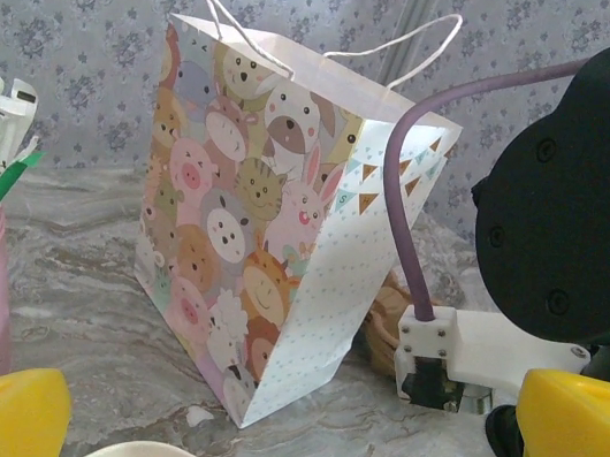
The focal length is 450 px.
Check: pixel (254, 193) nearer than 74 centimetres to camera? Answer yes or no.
Yes.
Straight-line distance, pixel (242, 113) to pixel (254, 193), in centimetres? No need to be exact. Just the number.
6
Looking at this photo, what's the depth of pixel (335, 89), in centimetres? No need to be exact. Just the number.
37
